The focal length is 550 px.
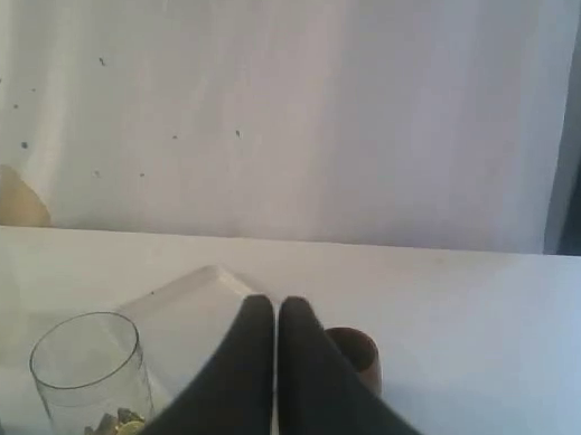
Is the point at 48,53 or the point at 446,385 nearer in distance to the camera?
the point at 446,385

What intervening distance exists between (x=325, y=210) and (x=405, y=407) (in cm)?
33.1

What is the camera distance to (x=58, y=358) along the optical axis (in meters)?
0.45

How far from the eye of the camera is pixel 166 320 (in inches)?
27.47

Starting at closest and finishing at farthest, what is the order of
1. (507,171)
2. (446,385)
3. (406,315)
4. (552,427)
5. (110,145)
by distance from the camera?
(552,427)
(446,385)
(406,315)
(507,171)
(110,145)

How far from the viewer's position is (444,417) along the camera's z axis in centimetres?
56.2

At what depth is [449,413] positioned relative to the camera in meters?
0.57

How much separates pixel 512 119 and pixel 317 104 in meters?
0.25

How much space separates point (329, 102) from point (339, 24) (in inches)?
4.01

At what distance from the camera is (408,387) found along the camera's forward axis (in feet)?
1.96

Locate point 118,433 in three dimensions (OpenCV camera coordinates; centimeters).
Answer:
(-14.0, 17.5, 45.0)

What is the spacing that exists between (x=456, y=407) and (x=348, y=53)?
1.440 ft

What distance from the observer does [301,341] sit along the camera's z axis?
9.5 cm

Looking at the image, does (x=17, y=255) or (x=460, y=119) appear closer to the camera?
(x=460, y=119)

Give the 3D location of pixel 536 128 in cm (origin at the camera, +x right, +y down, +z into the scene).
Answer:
(31.6, -11.6, 72.6)

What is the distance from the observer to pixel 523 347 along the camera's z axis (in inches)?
25.23

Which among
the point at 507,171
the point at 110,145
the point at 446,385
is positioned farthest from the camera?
the point at 110,145

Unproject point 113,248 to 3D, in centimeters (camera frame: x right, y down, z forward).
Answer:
(-27.5, 4.9, 84.9)

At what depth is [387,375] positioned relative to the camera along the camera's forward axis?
61.0cm

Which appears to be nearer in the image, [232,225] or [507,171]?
[507,171]

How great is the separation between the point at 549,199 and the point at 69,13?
705 millimetres

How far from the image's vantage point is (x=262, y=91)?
0.76m

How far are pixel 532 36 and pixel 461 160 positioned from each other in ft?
0.57
